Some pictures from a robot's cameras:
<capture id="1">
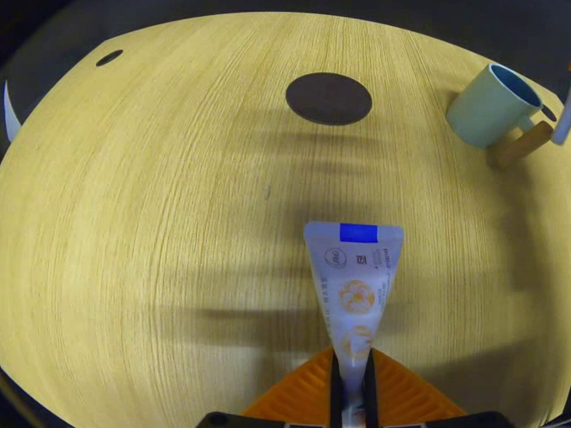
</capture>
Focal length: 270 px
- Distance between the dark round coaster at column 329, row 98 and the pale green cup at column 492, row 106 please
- 6.2 in
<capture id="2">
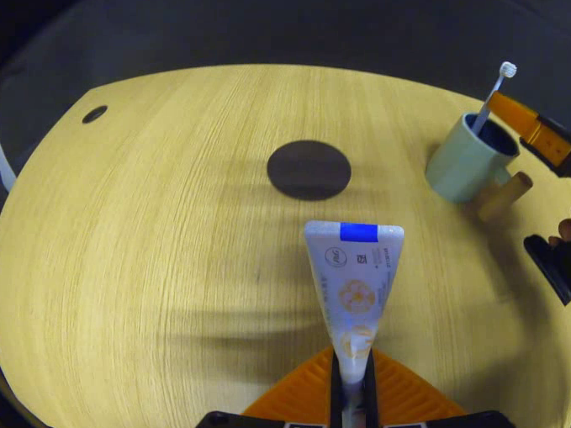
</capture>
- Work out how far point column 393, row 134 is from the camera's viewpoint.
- 12.7 in
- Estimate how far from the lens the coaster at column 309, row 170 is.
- 11.0 in
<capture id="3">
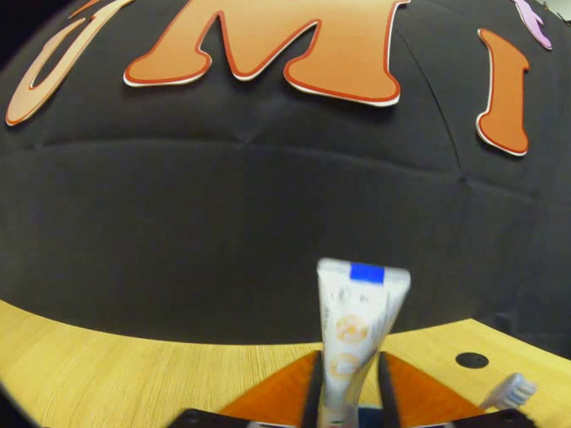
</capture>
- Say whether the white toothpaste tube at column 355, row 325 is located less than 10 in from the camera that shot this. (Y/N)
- Y
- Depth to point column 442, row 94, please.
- 12.9 in
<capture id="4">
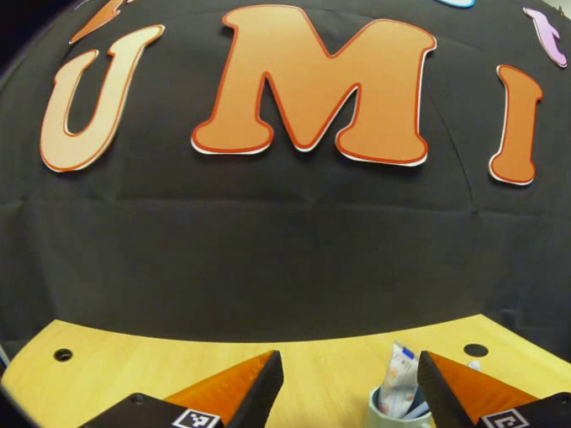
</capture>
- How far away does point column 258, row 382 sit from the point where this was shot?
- 4.0 in
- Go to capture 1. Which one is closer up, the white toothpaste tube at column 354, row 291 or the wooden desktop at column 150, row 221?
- the white toothpaste tube
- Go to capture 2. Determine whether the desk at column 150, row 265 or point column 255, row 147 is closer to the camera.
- the desk at column 150, row 265
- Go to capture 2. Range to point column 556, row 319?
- 6.8 in
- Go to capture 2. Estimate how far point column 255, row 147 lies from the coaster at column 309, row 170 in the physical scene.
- 2.8 in
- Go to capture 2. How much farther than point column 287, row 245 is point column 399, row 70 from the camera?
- 8.2 in
